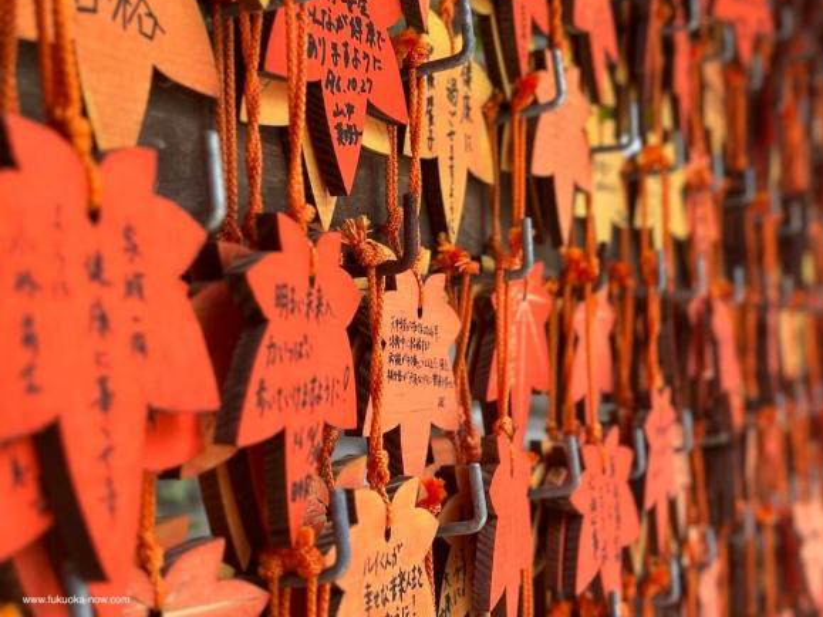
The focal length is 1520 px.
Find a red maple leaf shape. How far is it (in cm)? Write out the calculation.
Pixel: (289, 358)
Opposite edges: (283, 540), (294, 222)
Apparent size = √((294 - 283)² + (540 - 222)²) = 318 px
Actual size ≈ 10.1 cm
Depth = focal length × actual size / apparent size = 1520 × 10.1 / 318 = 48.3 cm
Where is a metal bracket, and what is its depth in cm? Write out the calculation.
Pixel: (475, 505)
Opposite edges: (458, 535), (479, 464)
Apparent size = √((479 - 458)² + (535 - 464)²) = 74 px
Actual size ≈ 2.8 cm
Depth = focal length × actual size / apparent size = 1520 × 2.8 / 74 = 57.5 cm
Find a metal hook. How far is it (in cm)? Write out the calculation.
Pixel: (215, 182)
Opposite edges: (211, 130), (216, 231)
Apparent size = √((216 - 211)² + (231 - 130)²) = 101 px
Actual size ≈ 3.0 cm
Depth = focal length × actual size / apparent size = 1520 × 3.0 / 101 = 45.1 cm
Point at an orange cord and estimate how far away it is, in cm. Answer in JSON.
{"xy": [296, 87], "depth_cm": 49.4}
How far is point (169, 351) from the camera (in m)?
0.44
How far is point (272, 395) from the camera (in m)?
0.47
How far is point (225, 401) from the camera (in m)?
0.46
